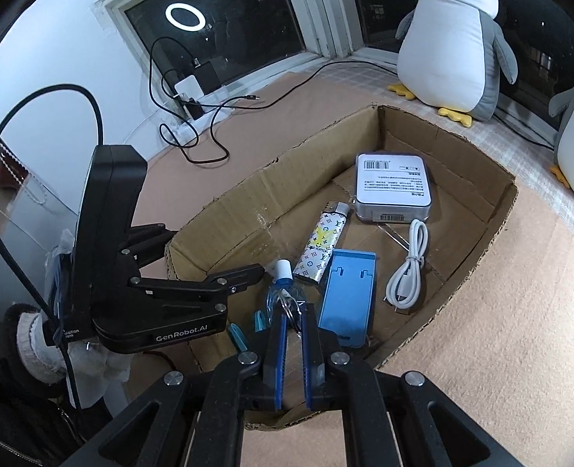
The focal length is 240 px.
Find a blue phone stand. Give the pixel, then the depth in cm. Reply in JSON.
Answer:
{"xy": [351, 298], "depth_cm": 17.2}

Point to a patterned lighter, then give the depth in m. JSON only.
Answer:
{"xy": [324, 247], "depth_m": 0.196}

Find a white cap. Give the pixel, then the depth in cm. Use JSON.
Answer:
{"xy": [283, 269], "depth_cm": 19.0}

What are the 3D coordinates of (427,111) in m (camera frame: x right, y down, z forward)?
(0.215, -0.194, 0.291)

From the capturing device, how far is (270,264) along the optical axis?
0.216 meters

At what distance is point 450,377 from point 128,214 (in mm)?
230

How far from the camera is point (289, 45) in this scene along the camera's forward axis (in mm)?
488

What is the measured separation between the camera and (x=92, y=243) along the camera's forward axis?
87 millimetres

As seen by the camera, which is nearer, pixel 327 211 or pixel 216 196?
pixel 327 211

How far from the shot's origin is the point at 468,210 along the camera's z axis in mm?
183

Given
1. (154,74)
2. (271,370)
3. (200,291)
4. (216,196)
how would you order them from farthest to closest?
(154,74) → (216,196) → (200,291) → (271,370)

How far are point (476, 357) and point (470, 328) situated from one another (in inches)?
0.96

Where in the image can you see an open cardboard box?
(503, 220)

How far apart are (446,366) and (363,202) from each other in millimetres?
149

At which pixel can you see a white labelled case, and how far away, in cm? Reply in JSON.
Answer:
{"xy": [394, 189], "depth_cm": 18.9}

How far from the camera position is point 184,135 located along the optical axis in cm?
40.9

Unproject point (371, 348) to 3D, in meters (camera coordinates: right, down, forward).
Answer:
(0.062, 0.083, 0.153)

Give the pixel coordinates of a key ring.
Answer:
(291,308)

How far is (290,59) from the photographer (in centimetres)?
50.3

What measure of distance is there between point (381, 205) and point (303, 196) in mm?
87

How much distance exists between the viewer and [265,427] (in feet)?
0.316

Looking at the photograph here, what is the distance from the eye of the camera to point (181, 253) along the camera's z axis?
202mm

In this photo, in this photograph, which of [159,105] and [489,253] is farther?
[159,105]
